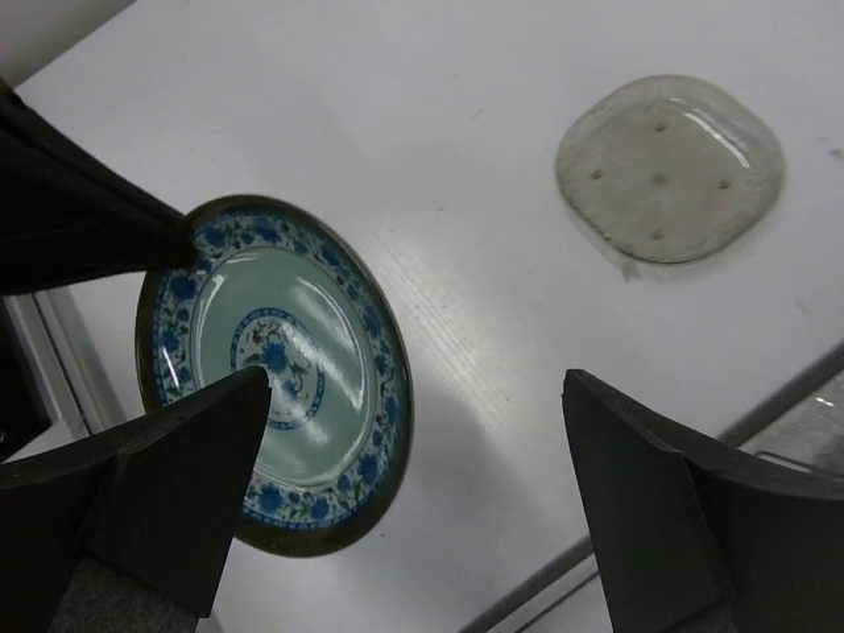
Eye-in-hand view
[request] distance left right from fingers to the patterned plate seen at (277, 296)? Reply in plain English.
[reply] For the patterned plate seen at (277, 296): 2.4 inches to the left.
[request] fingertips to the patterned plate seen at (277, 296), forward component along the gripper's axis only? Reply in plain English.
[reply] Approx. 2.5 inches.
